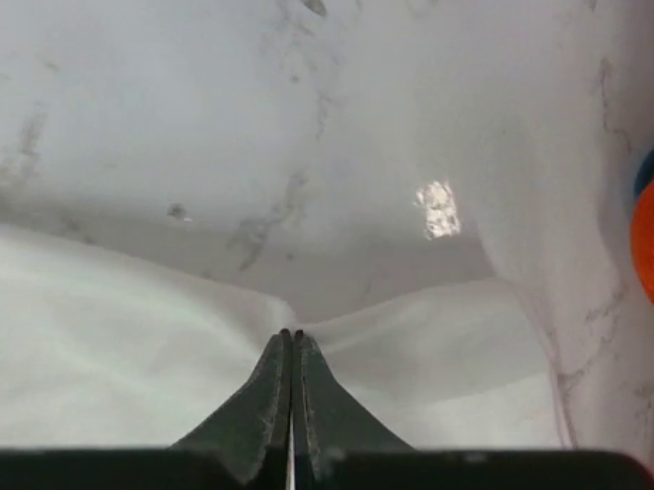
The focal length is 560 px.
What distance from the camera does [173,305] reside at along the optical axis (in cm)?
19.2

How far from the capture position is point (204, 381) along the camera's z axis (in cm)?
19.9

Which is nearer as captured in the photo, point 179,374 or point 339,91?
point 339,91

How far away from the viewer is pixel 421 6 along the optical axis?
0.171 metres

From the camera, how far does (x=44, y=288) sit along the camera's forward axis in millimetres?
195

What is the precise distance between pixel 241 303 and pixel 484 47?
113 millimetres

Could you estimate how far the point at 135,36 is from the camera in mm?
177

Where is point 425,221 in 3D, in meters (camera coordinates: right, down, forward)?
(0.032, -0.007, 0.183)

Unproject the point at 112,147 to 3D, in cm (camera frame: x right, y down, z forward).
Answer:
(-7.2, -3.3, 18.5)

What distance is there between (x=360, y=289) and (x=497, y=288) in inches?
1.79

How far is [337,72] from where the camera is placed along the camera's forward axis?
0.176 m

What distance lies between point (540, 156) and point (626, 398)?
89 millimetres

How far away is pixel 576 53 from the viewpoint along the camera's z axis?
6.72 inches

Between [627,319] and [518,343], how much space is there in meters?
0.036

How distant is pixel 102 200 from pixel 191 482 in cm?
17.4

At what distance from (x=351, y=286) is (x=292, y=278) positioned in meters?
0.021

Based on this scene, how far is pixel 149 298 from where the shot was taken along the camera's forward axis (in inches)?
7.58

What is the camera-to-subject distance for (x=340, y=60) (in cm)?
17.5

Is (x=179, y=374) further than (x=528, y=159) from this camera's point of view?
Yes

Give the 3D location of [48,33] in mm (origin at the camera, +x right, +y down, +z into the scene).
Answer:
(-91, -69, 179)
